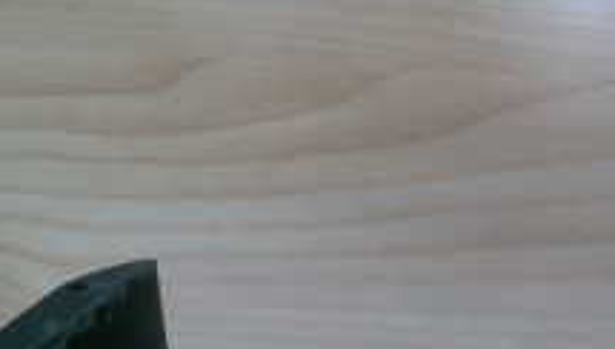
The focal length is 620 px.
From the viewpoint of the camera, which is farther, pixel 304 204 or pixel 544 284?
pixel 304 204

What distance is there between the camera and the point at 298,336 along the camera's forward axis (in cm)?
12.9

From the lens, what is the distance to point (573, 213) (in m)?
0.129

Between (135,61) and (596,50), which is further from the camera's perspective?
(135,61)

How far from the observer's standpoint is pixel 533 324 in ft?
0.383

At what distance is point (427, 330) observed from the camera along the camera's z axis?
0.401 feet

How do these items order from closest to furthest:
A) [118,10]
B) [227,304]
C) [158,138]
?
[227,304]
[158,138]
[118,10]

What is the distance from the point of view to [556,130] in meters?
0.142

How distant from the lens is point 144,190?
0.534ft

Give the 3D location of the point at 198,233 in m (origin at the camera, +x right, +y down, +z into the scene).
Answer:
(-0.025, 0.014, 0.151)

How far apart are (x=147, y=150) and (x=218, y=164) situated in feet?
0.069

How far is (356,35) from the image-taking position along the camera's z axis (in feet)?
0.578

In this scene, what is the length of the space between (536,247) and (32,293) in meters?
0.114

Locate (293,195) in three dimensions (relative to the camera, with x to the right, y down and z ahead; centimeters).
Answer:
(-0.3, 0.5, 15.0)

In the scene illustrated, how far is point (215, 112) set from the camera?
6.78 inches

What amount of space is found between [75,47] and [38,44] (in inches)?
0.52

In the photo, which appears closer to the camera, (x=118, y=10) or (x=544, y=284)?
(x=544, y=284)

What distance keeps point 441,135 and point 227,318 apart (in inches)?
2.57

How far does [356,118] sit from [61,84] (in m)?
0.088

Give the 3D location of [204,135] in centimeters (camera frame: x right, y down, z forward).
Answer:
(-2.5, -0.9, 16.8)

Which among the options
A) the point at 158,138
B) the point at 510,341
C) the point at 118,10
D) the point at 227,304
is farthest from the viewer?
the point at 118,10

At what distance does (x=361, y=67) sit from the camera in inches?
6.65

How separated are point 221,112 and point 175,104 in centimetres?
1.4
